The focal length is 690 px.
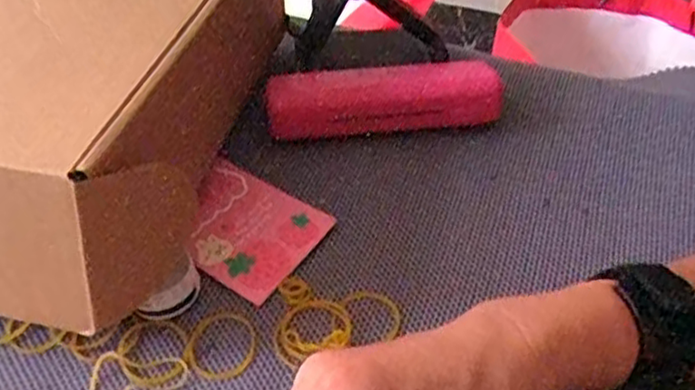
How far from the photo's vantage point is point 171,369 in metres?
0.334

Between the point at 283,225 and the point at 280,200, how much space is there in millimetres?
17

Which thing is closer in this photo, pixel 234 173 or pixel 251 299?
pixel 251 299

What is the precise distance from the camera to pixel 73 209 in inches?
11.32

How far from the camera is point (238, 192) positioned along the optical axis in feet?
1.342

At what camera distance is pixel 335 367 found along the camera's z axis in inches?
9.06

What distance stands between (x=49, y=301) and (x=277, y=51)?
23.8 centimetres

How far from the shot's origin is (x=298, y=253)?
37.6cm

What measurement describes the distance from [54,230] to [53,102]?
6.4 cm

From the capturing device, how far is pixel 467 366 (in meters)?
0.237

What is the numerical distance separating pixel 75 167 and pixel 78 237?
3.1cm

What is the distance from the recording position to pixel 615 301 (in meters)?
0.273

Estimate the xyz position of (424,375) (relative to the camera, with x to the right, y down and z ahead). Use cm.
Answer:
(2.6, 6.0, 23.0)

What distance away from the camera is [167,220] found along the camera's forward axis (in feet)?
1.209

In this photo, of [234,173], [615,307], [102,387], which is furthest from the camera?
[234,173]

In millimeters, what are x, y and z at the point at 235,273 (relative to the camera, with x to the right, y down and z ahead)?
(-61, 43, 373)

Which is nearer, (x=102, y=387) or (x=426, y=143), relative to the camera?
(x=102, y=387)

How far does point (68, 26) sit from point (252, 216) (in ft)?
0.467

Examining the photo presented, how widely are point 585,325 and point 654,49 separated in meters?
0.463

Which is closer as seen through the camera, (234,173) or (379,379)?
(379,379)

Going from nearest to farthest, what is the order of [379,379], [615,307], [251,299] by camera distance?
[379,379]
[615,307]
[251,299]

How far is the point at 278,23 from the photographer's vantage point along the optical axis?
475mm

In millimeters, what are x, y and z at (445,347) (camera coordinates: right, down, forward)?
(34, 54, 241)
